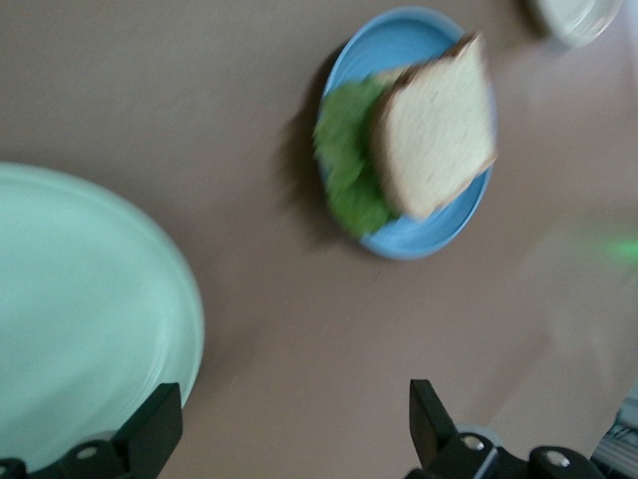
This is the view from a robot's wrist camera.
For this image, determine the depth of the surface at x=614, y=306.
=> The camera is 67.9 cm from the surface at x=614, y=306.
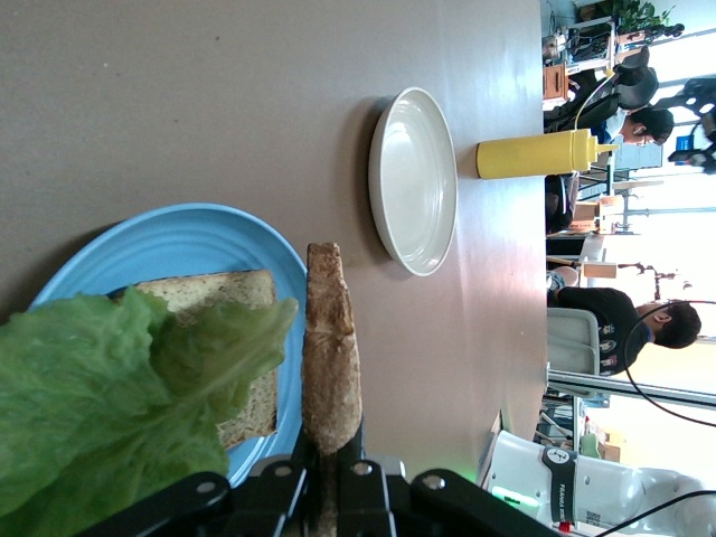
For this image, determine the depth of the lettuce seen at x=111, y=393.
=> The camera is 18.5 cm from the lettuce seen at x=111, y=393.
